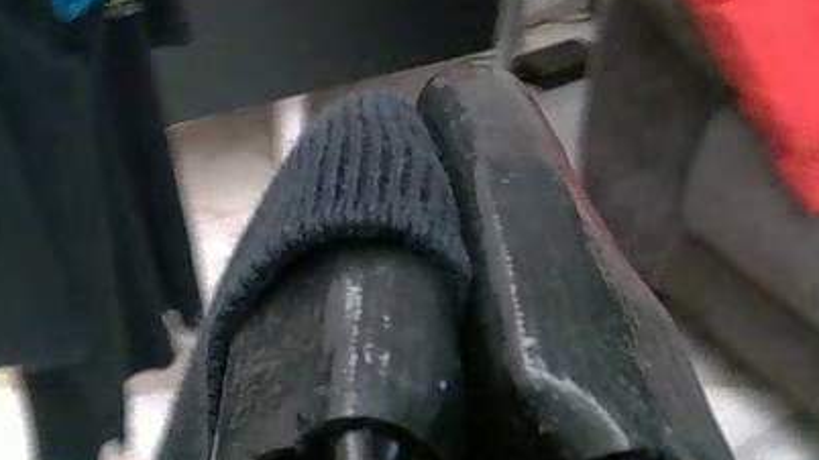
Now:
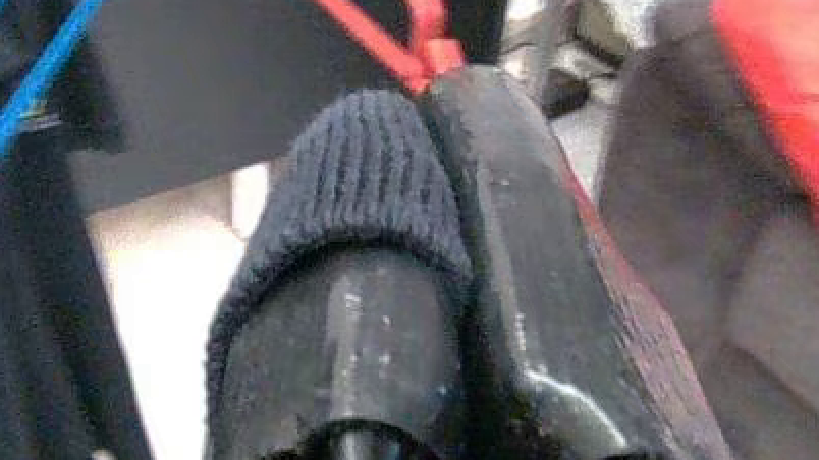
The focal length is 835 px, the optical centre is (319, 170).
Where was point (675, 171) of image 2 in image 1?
[641, 86]
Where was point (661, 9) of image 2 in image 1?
out of view
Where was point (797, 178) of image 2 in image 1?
[729, 76]
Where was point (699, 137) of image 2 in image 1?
[659, 54]
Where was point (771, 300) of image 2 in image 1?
[713, 184]
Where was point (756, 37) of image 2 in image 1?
out of view
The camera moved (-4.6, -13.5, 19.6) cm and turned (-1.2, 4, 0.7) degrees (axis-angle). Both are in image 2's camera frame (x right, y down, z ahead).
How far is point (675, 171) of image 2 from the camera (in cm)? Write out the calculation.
Match in image 1: (641, 86)
Lens distortion: small
With the camera's turn undone = (641, 86) rotated by (1.2, -4, -0.7) degrees = (575, 67)
Parallax in y = 67 − 171 = -104 px
Pixels from centre = 67 − 170 = -103 px
Depth = (focal length × move down − pixels from centre × move ahead) ÷ parallax = (835 × (-13.5) − (-103) × 19.6) ÷ (-104) = (-11272.5 − (-2018.8)) ÷ (-104) = -9253.7 ÷ (-104) = 89.0 cm
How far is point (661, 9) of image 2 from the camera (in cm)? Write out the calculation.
Match in image 1: out of view, so can't triangulate
Estimated depth ≈ 86.6 cm
